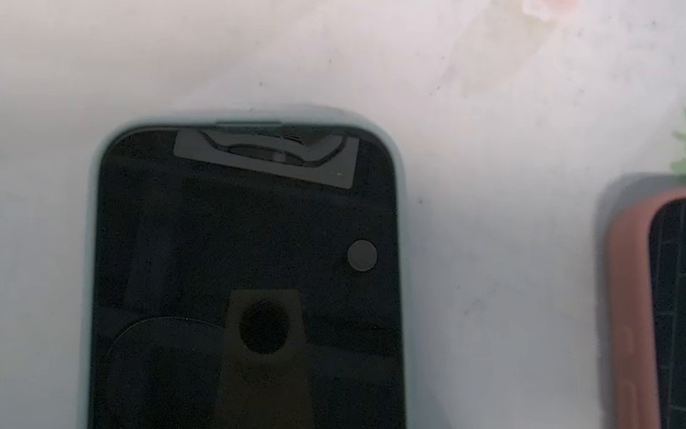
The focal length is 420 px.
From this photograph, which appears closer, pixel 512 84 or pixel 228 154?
pixel 228 154

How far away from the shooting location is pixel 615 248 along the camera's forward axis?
0.386 ft

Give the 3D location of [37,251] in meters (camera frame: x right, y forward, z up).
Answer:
(-0.073, 0.091, -0.008)

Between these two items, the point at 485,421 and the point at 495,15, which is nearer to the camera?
the point at 485,421

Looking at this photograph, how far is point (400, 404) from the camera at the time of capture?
0.096 meters

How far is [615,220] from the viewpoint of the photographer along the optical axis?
12.0 cm

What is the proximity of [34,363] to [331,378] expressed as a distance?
0.069 m

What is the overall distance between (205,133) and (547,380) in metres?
0.100

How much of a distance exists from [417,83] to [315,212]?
0.045 meters

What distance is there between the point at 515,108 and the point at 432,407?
0.076 meters

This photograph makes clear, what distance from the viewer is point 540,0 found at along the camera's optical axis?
0.133 meters

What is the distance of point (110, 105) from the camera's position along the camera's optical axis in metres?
0.102

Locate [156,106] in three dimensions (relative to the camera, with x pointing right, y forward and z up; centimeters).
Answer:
(-4.8, 10.4, 2.5)

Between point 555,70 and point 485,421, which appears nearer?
point 485,421

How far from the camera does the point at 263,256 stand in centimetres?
9.7

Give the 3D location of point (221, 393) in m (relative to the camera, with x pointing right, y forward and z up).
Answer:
(-0.027, 0.088, -0.037)

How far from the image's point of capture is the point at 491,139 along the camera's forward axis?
12.1 cm

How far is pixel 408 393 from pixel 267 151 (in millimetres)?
63

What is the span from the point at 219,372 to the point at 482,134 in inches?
3.44

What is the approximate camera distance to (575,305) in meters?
0.115

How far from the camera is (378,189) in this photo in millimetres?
106
